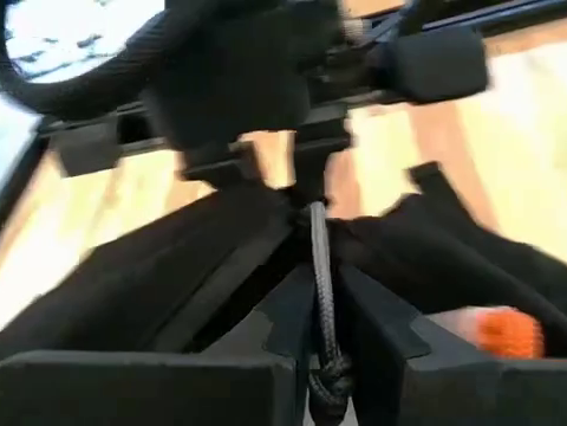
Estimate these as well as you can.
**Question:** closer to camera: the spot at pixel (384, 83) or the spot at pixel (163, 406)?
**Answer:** the spot at pixel (163, 406)

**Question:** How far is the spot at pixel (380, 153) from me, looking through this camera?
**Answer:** 36cm

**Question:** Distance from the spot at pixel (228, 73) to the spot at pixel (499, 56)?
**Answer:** 39cm

